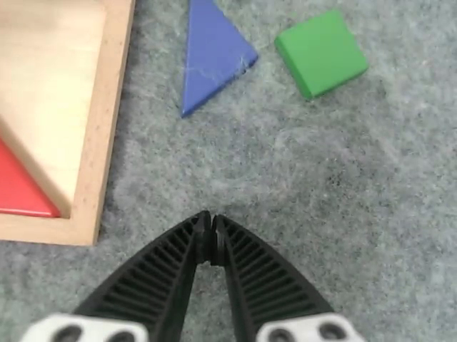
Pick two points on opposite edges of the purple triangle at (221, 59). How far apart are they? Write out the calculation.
Physical size ≈ 3.4 cm
Edges: (185, 57), (254, 62)
Size in the image = sqrt((254 - 185)^2 + (62 - 57)^2) = 69 px
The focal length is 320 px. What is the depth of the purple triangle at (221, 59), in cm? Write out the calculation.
Distance = focal length * physical size / size in the image = 320 * 3.4 / 69 = 15.8 cm
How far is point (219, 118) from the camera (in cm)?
15.8
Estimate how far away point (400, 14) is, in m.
0.187
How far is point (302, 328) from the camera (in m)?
0.073
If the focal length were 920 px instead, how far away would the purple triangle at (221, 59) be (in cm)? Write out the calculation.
Distance = focal length * physical size / size in the image = 920 * 3.4 / 69 = 45.3 cm
